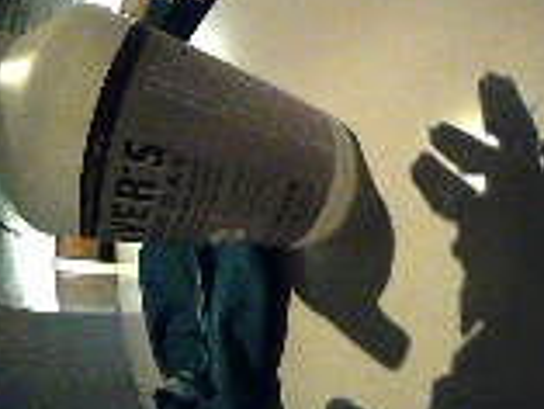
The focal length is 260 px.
Relative to the camera, the surface at (226, 116) sits at a depth of 8 cm.
Relative to the camera, the surface at (188, 154) sits at a depth of 8 cm.
Relative to the camera, the surface at (220, 192) sits at a depth of 9 cm.
Relative to the camera, the surface at (278, 237) sits at a depth of 12 cm.
Relative to the camera, the surface at (511, 5) sits at a depth of 7 cm.
Relative to the camera, the surface at (410, 168) sits at a depth of 11 cm.
Along the camera's viewing axis, the surface at (323, 331) is 14 cm out.
The distance of the surface at (226, 116) from the surface at (410, 168) is about 8 cm.
